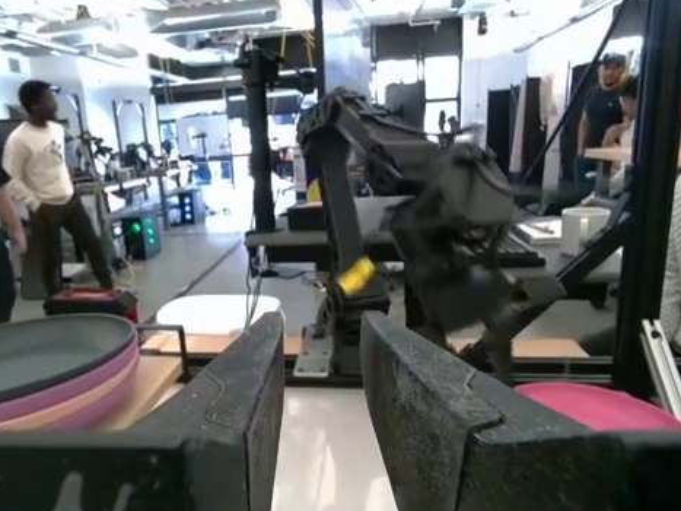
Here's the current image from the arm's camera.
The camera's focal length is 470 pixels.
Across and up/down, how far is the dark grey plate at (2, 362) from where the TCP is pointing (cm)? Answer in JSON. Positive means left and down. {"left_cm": 24.3, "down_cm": 16.0}
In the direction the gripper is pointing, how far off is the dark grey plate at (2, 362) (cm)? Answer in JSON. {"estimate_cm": 24.0}
